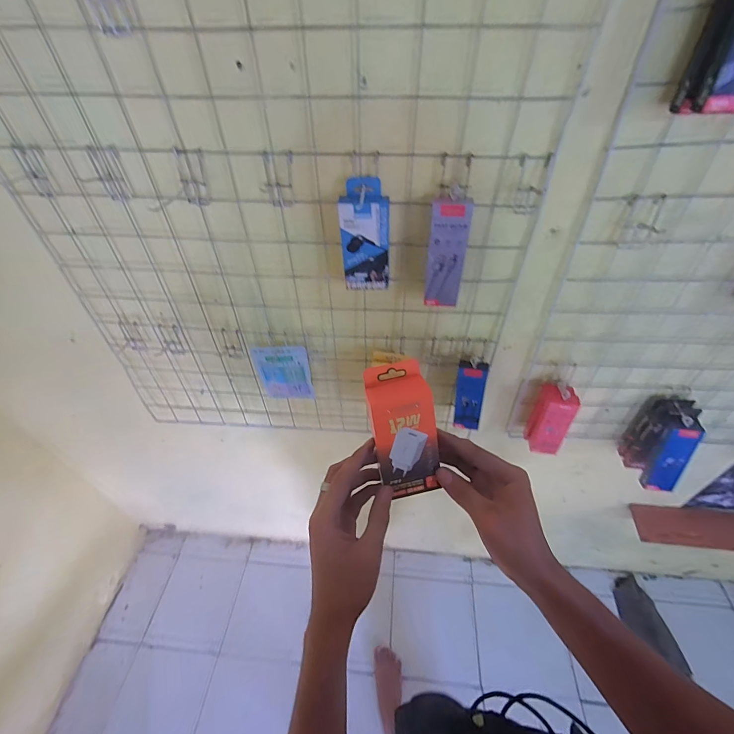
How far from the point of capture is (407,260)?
533 mm

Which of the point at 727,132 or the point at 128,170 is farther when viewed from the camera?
the point at 128,170

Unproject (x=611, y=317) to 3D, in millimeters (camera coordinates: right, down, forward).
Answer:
(386, -78, 565)

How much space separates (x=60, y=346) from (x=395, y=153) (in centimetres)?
117.7

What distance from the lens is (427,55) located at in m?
0.371

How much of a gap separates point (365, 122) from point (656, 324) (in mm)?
530

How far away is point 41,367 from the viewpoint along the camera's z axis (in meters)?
1.070

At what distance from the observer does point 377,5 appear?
349mm

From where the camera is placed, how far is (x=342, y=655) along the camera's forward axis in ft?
1.032

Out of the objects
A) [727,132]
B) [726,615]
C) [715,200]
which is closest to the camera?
[727,132]

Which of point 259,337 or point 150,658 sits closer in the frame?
point 259,337

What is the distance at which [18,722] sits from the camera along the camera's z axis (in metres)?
1.003

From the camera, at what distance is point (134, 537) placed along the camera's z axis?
1457 millimetres

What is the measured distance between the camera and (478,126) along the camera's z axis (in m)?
0.408

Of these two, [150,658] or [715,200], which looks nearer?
[715,200]

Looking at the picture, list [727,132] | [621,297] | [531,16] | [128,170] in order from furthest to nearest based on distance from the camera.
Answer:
1. [621,297]
2. [128,170]
3. [727,132]
4. [531,16]

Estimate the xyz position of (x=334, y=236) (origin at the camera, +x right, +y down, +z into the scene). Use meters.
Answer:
(-0.046, -0.187, 0.511)

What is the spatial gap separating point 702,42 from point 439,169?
25.2 cm

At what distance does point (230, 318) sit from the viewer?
66.5 centimetres

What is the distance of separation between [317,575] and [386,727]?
3.698 feet

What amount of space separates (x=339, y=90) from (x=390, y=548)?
144.8 centimetres

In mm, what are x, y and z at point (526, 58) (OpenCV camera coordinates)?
(163, -315, 366)

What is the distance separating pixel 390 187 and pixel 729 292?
51.7 centimetres
